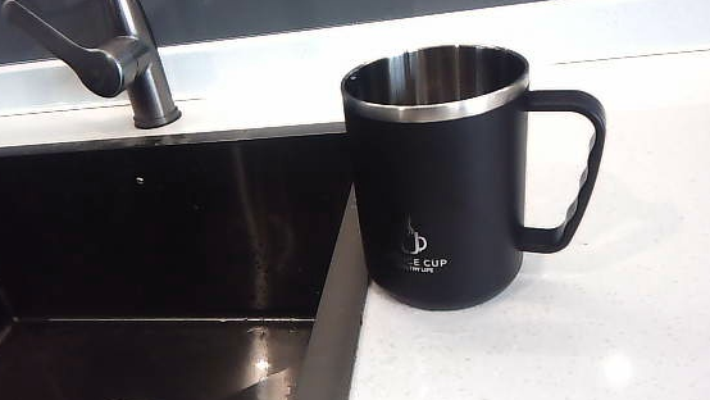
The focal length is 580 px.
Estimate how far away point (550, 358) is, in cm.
25.7
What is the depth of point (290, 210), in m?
0.513
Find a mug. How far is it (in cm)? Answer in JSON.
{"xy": [435, 114], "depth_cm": 23.9}
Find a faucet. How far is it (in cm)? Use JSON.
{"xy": [124, 62], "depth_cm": 52.4}
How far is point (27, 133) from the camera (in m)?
0.617
